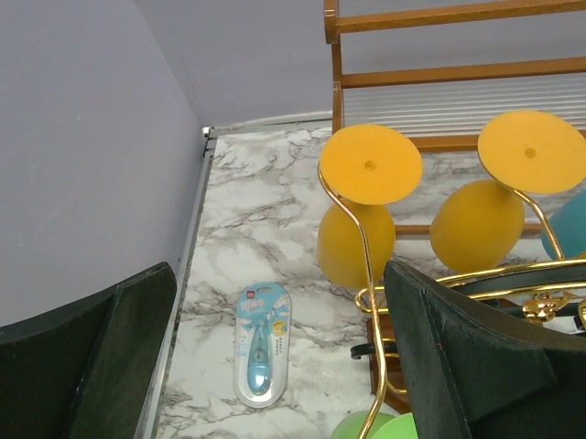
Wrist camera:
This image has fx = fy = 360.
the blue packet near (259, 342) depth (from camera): 48.8cm.
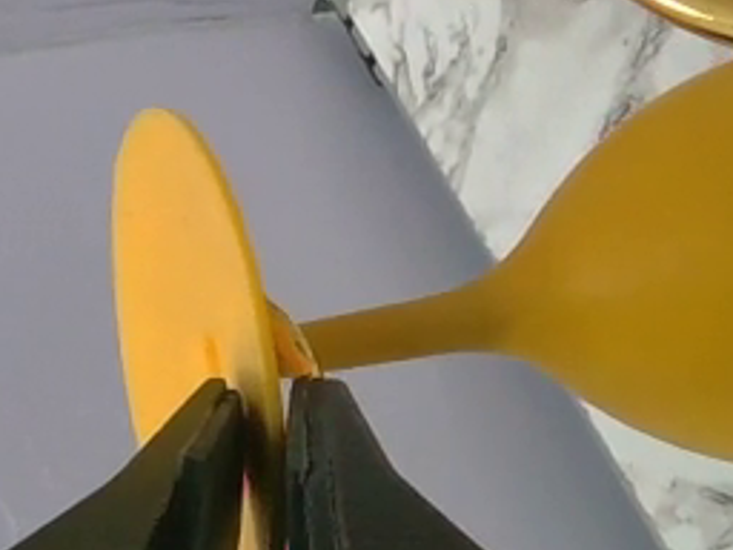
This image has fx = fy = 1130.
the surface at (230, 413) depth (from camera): 13.3cm.
